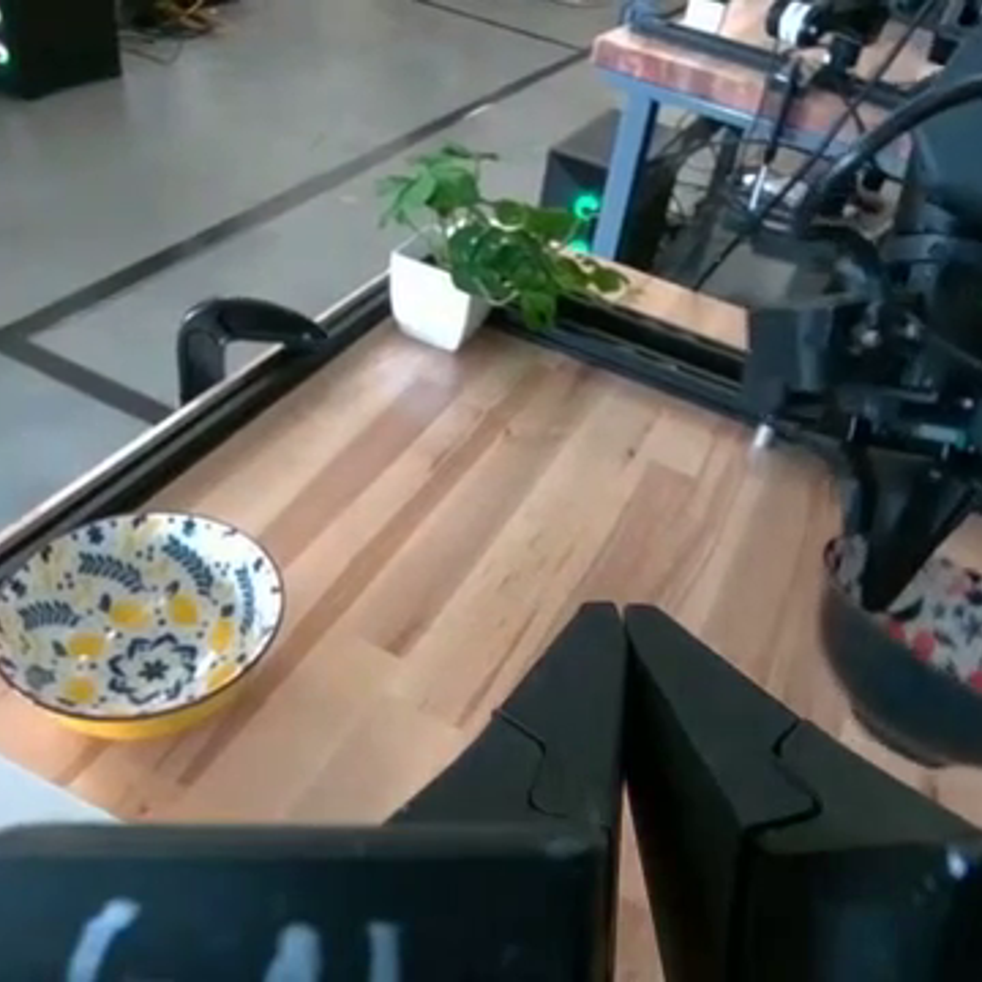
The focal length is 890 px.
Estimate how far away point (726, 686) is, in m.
0.08
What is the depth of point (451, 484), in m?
0.57
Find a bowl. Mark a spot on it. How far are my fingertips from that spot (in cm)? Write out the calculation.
Where the fingertips would meet: at (633, 652), depth ~ 11.0 cm
Bowl: at (137, 612), depth ~ 43.2 cm
Ahead = object depth - fingertip depth = 43.2 - 11.0 = 32.2 cm
Right of the fingertips ~ -21.3 cm
Down from the fingertips ~ 3.7 cm
Distance = sqrt(ahead**2 + right**2 + down**2) = sqrt(32.2**2 + (-21.3)**2 + 3.7**2) = 38.8 cm
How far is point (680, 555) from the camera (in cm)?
56.1
